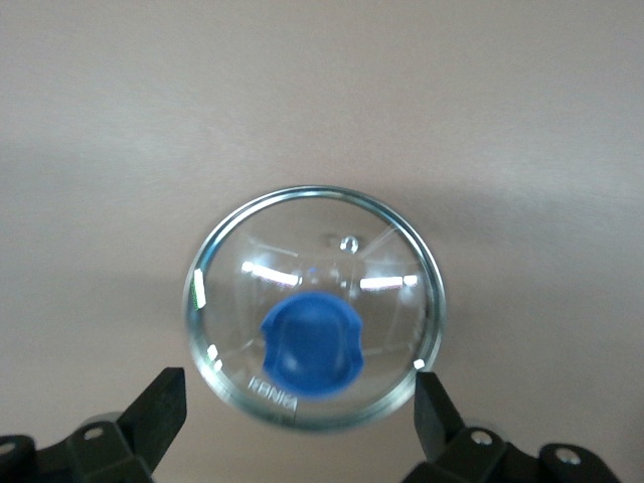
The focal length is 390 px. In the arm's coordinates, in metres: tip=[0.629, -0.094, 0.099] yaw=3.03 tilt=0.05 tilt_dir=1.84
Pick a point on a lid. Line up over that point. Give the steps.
Lid: at (316, 296)
Where the gripper would land: (304, 349)
Error right in the picture ≈ 0.007 m
Error up in the picture ≈ 0.028 m
Picture right, in the arm's axes = (cos(yaw), sin(yaw)) = (cos(3.03), sin(3.03)) = (-0.994, 0.111)
Picture up, in the arm's axes = (-sin(yaw), cos(yaw)) = (-0.111, -0.994)
Move = error right × picture right + error up × picture up = 0.007 × (-0.994, 0.111) + 0.028 × (-0.111, -0.994) = (-0.010, -0.027) m
New position = tip + move = (0.629, -0.094) + (-0.010, -0.027) = (0.619, -0.121) m
Length of the move = √((-0.010)² + (-0.027)²) = 0.029 m
Lined up to begin with (within 0.02 m)? 0.029 ≥ 0.02, so no
